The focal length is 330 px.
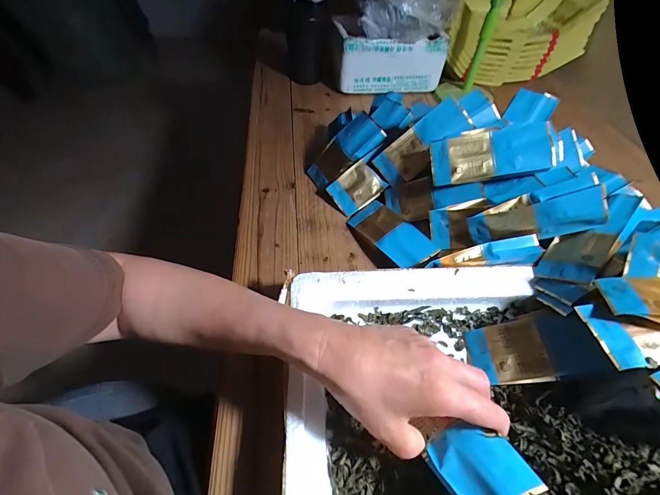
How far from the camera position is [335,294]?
350 mm

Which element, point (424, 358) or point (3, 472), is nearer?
point (3, 472)

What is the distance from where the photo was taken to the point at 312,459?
0.256 meters

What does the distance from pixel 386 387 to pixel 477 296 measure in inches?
7.44

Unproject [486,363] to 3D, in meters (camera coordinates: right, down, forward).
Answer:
(0.150, 0.111, 0.314)

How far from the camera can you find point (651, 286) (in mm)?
273

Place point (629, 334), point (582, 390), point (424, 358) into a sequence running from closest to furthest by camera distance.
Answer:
point (424, 358) → point (629, 334) → point (582, 390)

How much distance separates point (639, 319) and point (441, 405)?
0.175 m

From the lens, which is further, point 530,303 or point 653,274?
point 530,303

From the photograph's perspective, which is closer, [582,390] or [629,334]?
[629,334]

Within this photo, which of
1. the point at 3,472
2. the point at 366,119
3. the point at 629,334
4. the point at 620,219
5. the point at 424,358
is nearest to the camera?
the point at 3,472

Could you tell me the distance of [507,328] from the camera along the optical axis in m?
0.325

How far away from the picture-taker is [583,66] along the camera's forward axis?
2.558ft

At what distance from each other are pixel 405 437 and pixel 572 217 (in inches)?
11.24

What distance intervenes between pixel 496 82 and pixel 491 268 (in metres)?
0.632

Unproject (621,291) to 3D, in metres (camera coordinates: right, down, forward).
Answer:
(0.243, 0.037, 0.273)

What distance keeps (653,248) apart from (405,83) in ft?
1.938

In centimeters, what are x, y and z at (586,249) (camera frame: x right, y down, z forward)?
(26.7, 0.2, 34.2)

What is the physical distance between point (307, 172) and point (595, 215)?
1.251 feet

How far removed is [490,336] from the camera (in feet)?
1.084

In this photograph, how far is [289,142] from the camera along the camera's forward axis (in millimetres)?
617

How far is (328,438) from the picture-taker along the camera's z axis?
28.2 cm

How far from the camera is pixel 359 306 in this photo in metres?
0.354
